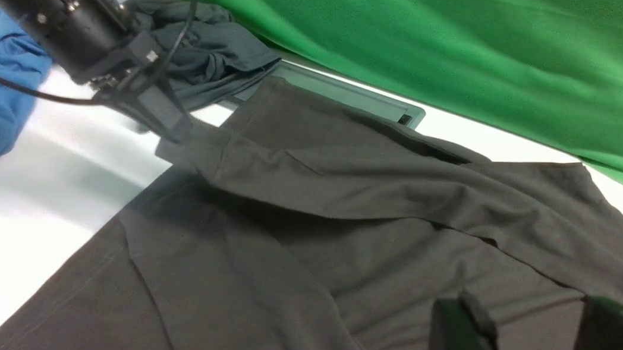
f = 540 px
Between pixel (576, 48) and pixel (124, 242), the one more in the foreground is pixel (124, 242).
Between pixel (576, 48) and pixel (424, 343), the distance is 13.4 inches.
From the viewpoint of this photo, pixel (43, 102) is 23.8 inches away.
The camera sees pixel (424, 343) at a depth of 16.4 inches.
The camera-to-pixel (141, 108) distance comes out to 16.3 inches.
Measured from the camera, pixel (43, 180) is 20.7 inches away.
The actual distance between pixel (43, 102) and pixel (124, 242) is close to 9.1 inches.
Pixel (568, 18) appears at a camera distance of 21.2 inches.
